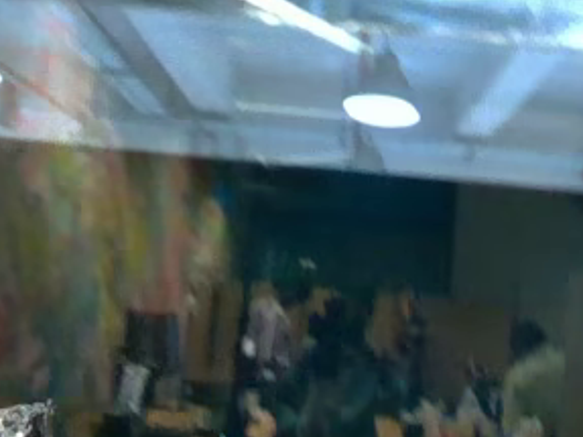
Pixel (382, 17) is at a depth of 1.8 m.
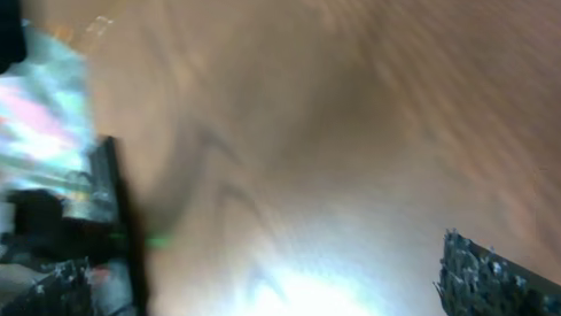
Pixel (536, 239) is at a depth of 0.3 m.
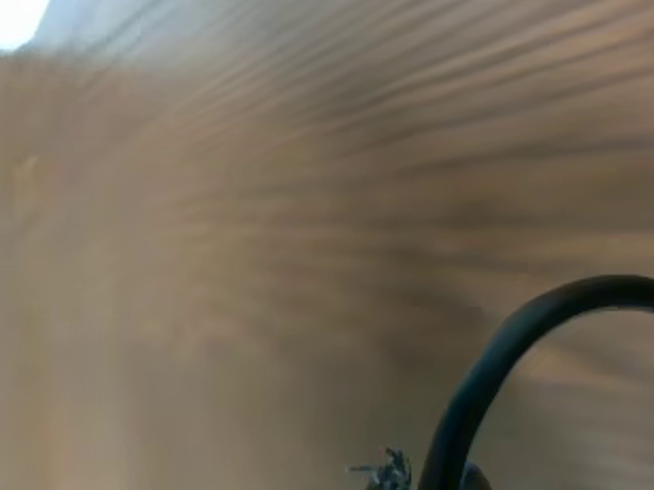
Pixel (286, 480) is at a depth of 0.3 m.
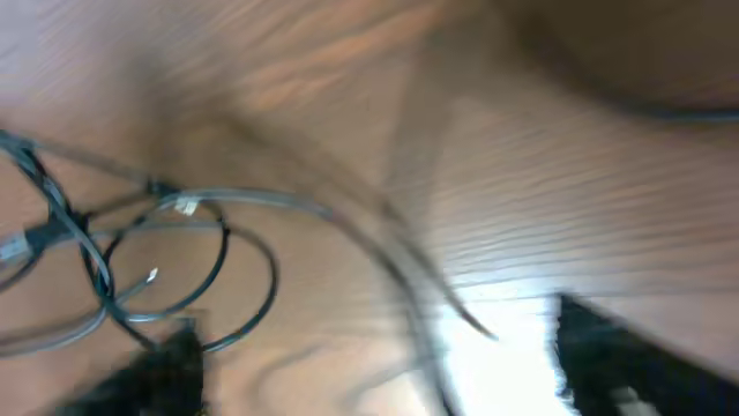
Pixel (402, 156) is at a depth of 0.2 m.
